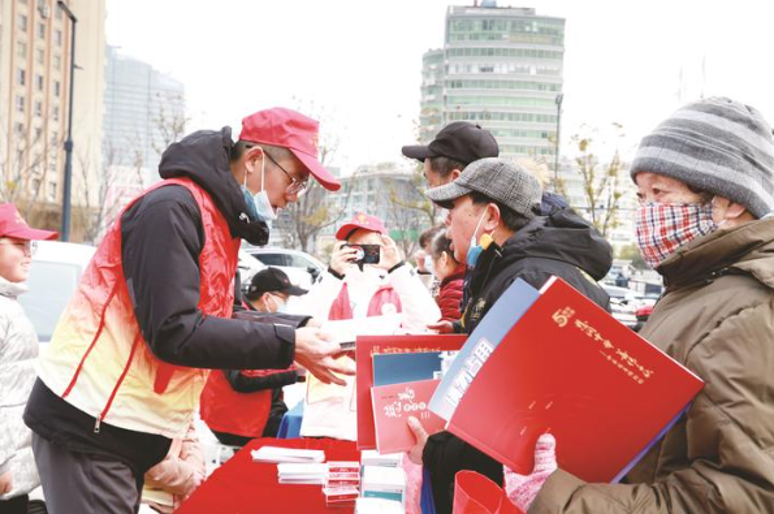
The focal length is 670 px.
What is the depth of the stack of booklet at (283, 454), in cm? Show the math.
Edges: (250, 453), (325, 458)
Real size ≈ 33.6 cm
Size in the image = √((325 - 250)² + (458 - 453)²) = 75 px
Depth = focal length × real size / size in the image = 670 × 33.6 / 75 = 300.2 cm
